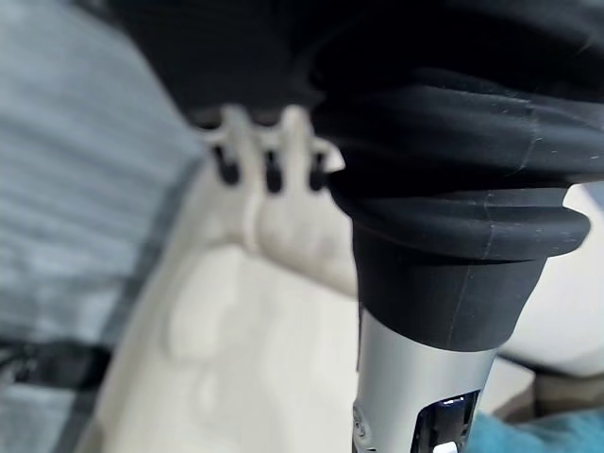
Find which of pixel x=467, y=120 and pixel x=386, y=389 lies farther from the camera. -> pixel x=386, y=389
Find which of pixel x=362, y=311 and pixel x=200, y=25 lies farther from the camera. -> pixel x=362, y=311
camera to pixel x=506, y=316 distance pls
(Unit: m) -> 0.075
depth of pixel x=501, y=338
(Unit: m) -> 0.079
